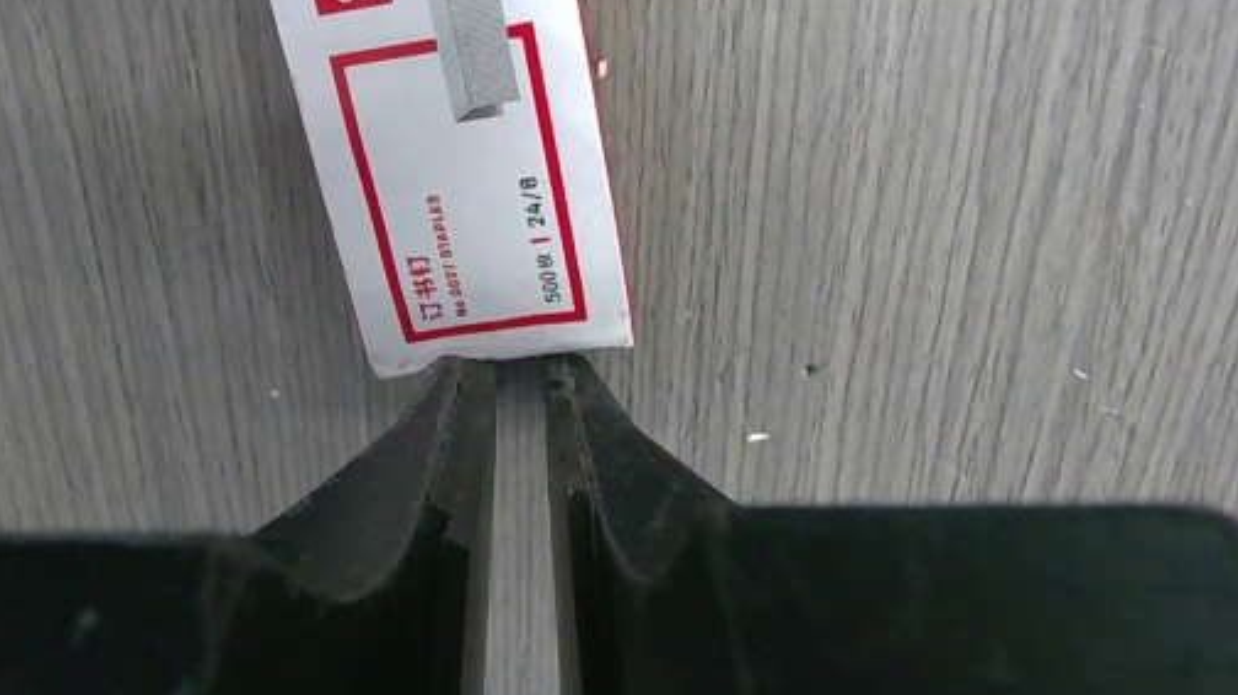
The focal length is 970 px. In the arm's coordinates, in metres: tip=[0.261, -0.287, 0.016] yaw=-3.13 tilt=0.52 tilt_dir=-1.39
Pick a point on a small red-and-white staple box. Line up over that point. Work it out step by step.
Small red-and-white staple box: at (453, 74)
Spot straight below the gripper: (517, 360)
Gap right in the image ≈ -0.007 m
Gap up in the image ≈ 0.047 m
Image right, in the arm's axes = (cos(yaw), sin(yaw)) = (cos(-3.13), sin(-3.13)) = (-1.000, -0.012)
Image up, in the arm's axes = (-sin(yaw), cos(yaw)) = (0.012, -1.000)
Move = gap right · image right + gap up · image up = -0.007 · (-1.000, -0.012) + 0.047 · (0.012, -1.000) = (0.008, -0.047) m
Target = tip + move = (0.261, -0.287) + (0.008, -0.047) = (0.269, -0.334) m
Length of the move = √(0.008² + (-0.047)²) = 0.048 m
Lined up to begin with (within 0.02 m)? 0.048 ≥ 0.02, so no
